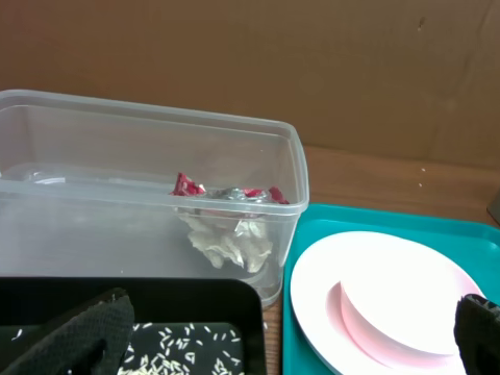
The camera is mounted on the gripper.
1. Left or right: which way must the jaws travel to line up with the teal tray at [499, 261]?
Right
2. Tell me whether the jaws would still fall short of the teal tray at [499, 261] once pushed 4.8 inches along their axis.
Yep
